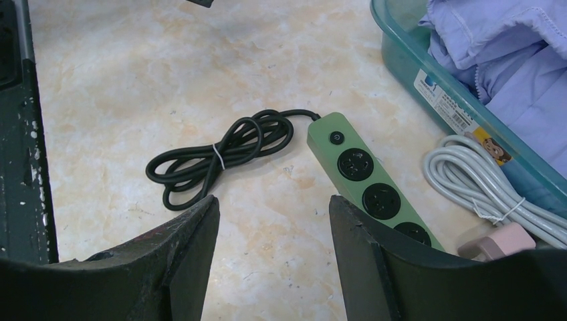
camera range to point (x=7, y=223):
32.5cm
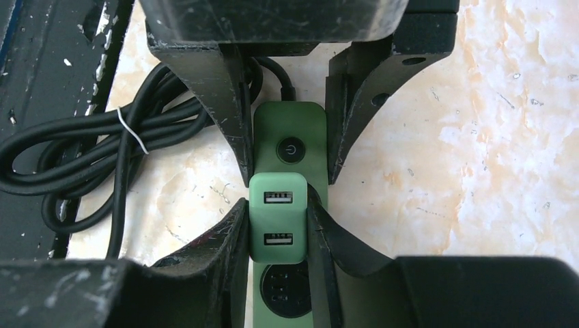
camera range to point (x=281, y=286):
15.8cm
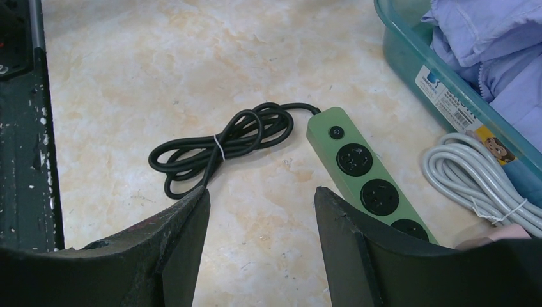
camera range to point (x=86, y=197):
32.5cm
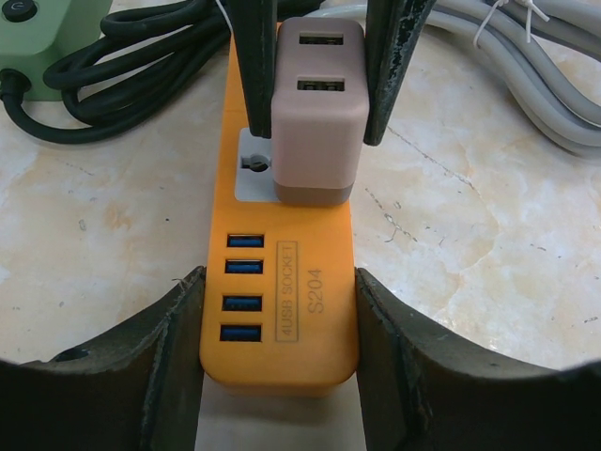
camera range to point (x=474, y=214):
18.1cm
